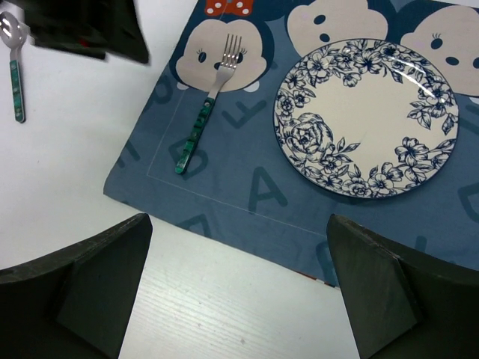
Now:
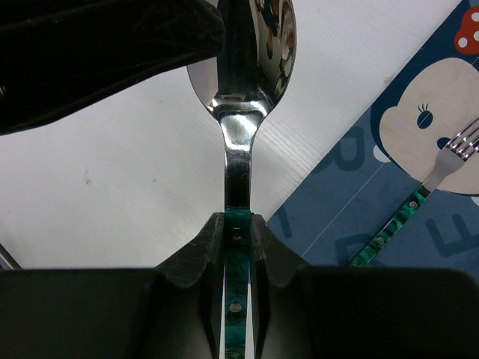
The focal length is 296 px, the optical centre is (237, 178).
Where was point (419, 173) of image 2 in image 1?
[208, 87]
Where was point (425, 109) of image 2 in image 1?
[201, 51]
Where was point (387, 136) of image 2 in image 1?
[182, 74]
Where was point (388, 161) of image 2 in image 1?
[187, 87]
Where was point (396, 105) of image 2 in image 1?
[182, 55]
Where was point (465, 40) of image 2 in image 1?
[211, 9]
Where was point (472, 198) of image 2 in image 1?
[244, 89]
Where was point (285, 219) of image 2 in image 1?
[132, 148]
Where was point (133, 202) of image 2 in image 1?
[25, 182]
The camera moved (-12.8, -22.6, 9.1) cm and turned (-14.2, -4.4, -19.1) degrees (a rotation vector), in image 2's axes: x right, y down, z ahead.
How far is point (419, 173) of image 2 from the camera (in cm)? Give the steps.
Match in image 1: (208, 87)
Lens distortion: small
Corrected for the turn = (208, 87) rotated by (14.2, 4.4, 19.1) degrees = (277, -2)
Shift in y = -2 − 173 = -175 px
Pixels from centre = -2 − 178 = -180 px
Depth = (focal length × move down − pixels from centre × move ahead) ÷ shift = (296 × (-22.6) − (-180) × 9.1) ÷ (-175) = (-6689.6 − (-1638)) ÷ (-175) = -5051.6 ÷ (-175) = 28.9 cm
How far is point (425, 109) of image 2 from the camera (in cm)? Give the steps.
Match in image 1: (201, 51)
Lens distortion: small
Corrected for the turn = (201, 51) rotated by (14.2, 4.4, 19.1) degrees = (283, -49)
Shift in y = -49 − 109 = -158 px
Pixels from centre = -49 − 178 = -227 px
Depth = (focal length × move down − pixels from centre × move ahead) ÷ shift = (296 × (-22.6) − (-227) × 9.1) ÷ (-158) = (-6689.6 − (-2065.7)) ÷ (-158) = -4623.9 ÷ (-158) = 29.3 cm
